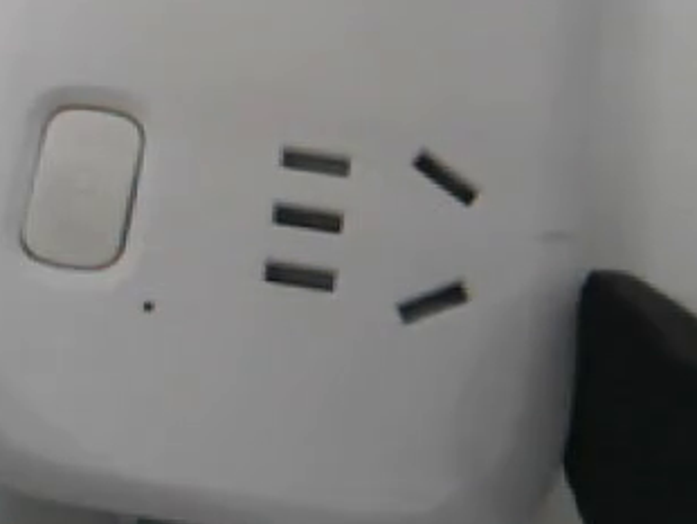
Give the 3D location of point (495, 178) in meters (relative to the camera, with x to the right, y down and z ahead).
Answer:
(0.016, -0.009, 0.123)

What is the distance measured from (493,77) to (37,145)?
51 millimetres

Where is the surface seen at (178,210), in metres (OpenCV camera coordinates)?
(-0.018, -0.005, 0.118)

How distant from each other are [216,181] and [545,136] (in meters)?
0.037

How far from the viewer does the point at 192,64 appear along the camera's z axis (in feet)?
0.396

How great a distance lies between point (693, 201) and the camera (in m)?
0.158

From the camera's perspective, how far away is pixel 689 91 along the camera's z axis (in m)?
0.160

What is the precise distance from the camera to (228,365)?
97 millimetres

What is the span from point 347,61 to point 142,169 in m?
0.026

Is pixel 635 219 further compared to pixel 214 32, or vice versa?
pixel 635 219

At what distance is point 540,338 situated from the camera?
0.121 m

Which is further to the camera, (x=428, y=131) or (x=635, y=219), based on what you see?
(x=635, y=219)

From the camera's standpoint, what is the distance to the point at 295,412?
0.090 m

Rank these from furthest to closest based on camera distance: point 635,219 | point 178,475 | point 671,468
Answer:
1. point 635,219
2. point 671,468
3. point 178,475

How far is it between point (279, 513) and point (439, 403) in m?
0.031

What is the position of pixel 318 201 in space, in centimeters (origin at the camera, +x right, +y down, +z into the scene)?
(-0.3, -0.6, 12.0)

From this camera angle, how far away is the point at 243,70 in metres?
0.121

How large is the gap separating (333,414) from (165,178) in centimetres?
4.0

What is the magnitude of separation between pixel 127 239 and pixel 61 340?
0.041ft

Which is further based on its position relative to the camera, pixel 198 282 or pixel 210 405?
pixel 198 282

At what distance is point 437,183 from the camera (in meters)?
0.122

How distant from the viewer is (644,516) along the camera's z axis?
112 millimetres

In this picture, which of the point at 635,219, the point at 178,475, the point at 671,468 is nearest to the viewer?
the point at 178,475
